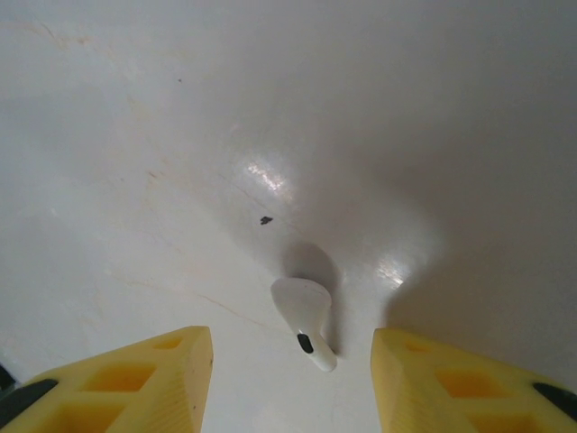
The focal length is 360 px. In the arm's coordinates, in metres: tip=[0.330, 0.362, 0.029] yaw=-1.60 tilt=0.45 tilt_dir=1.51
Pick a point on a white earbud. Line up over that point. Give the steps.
White earbud: pixel (301, 299)
Going straight down, the gripper lands at: (300, 329)
Error right in the image ~ -0.001 m
Error up in the image ~ 0.009 m
Image right, in the arm's axes = (cos(yaw), sin(yaw)) = (cos(-1.60), sin(-1.60)) = (-0.029, -1.000)
Image up, in the arm's axes = (-sin(yaw), cos(yaw)) = (1.000, -0.029)
Move = error right * image right + error up * image up = -0.001 * (-0.029, -1.000) + 0.009 * (1.000, -0.029) = (0.009, 0.001) m
Target = tip + move = (0.330, 0.362) + (0.009, 0.001) = (0.339, 0.363) m
Length of the move = sqrt(0.009**2 + 0.001**2) = 0.009 m
Lined up already (within 0.02 m)? 0.009 < 0.02, so yes
